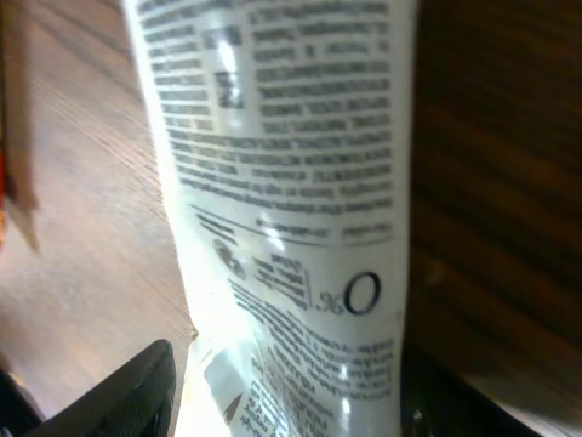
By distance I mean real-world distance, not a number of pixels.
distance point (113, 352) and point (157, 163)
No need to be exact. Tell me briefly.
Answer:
My estimate is 12 centimeters.
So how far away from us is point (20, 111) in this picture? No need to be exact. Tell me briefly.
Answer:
Roughly 18 centimeters.
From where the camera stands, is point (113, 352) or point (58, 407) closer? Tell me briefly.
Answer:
That's point (113, 352).
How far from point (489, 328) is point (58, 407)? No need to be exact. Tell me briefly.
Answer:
Looks like 31 centimeters.
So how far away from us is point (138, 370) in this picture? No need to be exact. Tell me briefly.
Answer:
The camera is 8 centimeters from point (138, 370).
